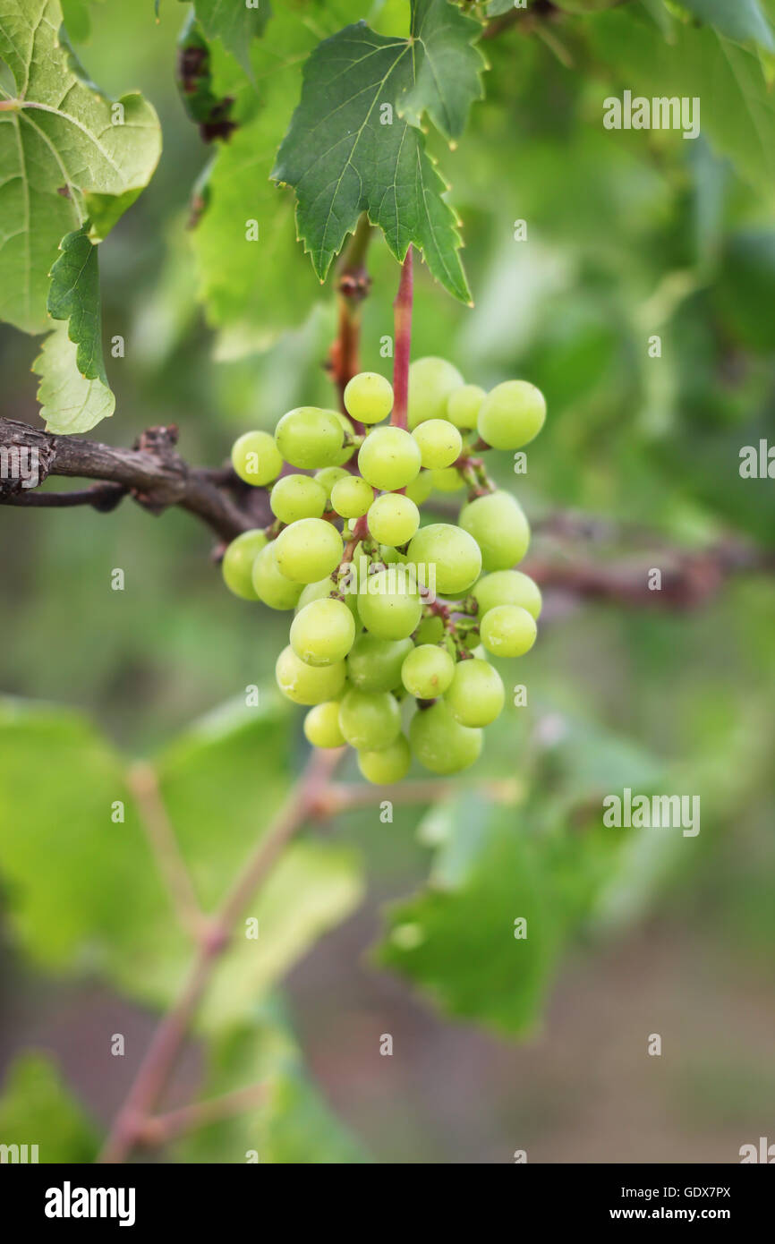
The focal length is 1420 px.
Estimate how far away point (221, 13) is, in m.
0.35
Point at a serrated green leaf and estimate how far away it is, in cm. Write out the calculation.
Position in the image: (79, 302)
Opposite edges: (71, 234), (91, 379)
Span in the image = sqrt((91 - 71)^2 + (379 - 234)^2) = 146 px
Real span ≈ 3.4 cm
Depth = focal length * real span / span in the image = 1420 * 3.4 / 146 = 33.1 cm
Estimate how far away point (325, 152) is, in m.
0.35
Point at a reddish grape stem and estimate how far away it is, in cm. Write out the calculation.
Position in the image: (402, 341)
Opposite edges: (398, 427), (410, 244)
Span in the image = sqrt((410 - 398)^2 + (427 - 244)^2) = 183 px
Real span ≈ 4.5 cm
Depth = focal length * real span / span in the image = 1420 * 4.5 / 183 = 34.9 cm
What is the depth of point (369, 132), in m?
0.35
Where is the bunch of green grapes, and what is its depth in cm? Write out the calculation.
Position in the image: (395, 564)
Opposite edges: (383, 377), (395, 780)
Span in the image = sqrt((395 - 383)^2 + (780 - 377)^2) = 403 px
Real span ≈ 9.9 cm
Depth = focal length * real span / span in the image = 1420 * 9.9 / 403 = 34.9 cm
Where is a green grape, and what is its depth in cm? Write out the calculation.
Position in the image: (497, 529)
Opposite edges: (483, 497), (513, 565)
Span in the image = sqrt((513 - 483)^2 + (565 - 497)^2) = 74 px
Real span ≈ 1.9 cm
Depth = focal length * real span / span in the image = 1420 * 1.9 / 74 = 36.5 cm
